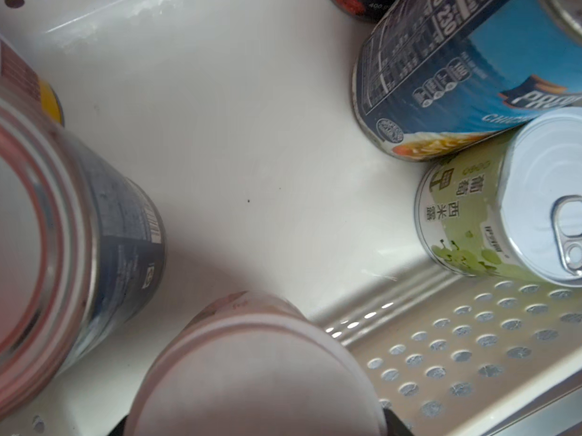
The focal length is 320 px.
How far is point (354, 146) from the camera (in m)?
0.196
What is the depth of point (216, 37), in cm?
18.6
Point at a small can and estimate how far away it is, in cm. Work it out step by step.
Location: (533, 207)
Edges: (503, 133), (569, 286)
Size in the image = sqrt((569 - 503)^2 + (286 - 133)^2) = 167 px
Actual size: about 7.2 cm
Distance from the camera = focal length * actual size / size in the image = 320 * 7.2 / 167 = 13.8 cm
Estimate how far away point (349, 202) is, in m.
0.196
